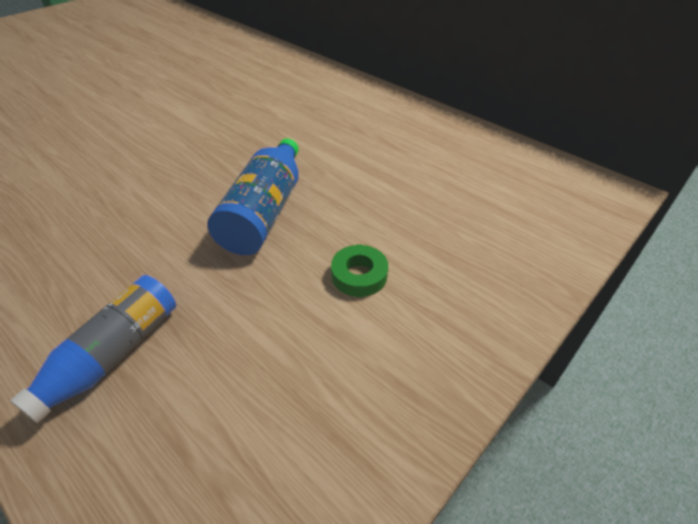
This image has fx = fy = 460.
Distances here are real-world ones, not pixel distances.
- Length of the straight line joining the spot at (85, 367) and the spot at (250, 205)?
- 235 mm
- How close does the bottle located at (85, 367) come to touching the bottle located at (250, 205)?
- 96 mm
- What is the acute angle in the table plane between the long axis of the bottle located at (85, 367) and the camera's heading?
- 29 degrees
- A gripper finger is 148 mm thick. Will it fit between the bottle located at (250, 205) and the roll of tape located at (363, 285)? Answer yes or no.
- no
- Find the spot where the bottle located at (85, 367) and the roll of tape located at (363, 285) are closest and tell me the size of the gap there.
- 172 mm
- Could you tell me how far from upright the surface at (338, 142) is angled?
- 90 degrees
